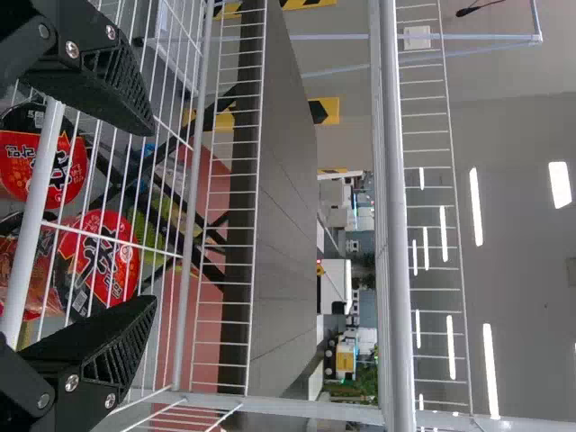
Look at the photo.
### Hey, which is nearer the camera, the surface at (345, 409) or the surface at (424, 125)?
The closer one is the surface at (345, 409).

### Hey, which is nearer the camera, the surface at (210, 403) or the surface at (563, 86)?
The closer one is the surface at (210, 403).

### Hey, which is nearer the camera, the surface at (370, 156) or the surface at (555, 68)?
The closer one is the surface at (555, 68).

### Give me the depth of the surface at (30, 222).
Close to 1.0 feet.

### How far is the surface at (563, 86) to the surface at (424, 125)?
About 1.8 feet, straight-line.

